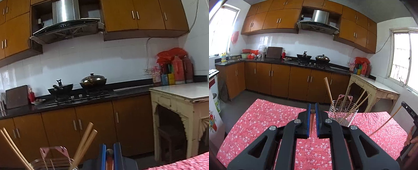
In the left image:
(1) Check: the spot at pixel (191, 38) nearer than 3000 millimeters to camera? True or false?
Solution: True.
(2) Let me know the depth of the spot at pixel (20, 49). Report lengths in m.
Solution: I'd estimate 1.598 meters.
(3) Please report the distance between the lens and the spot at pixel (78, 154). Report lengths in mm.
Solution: 321 millimeters.
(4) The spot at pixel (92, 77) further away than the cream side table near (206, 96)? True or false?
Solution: True.
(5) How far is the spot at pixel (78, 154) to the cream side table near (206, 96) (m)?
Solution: About 0.695 meters, straight-line.
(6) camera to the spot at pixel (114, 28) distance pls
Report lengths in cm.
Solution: Estimated at 163.3 centimeters.
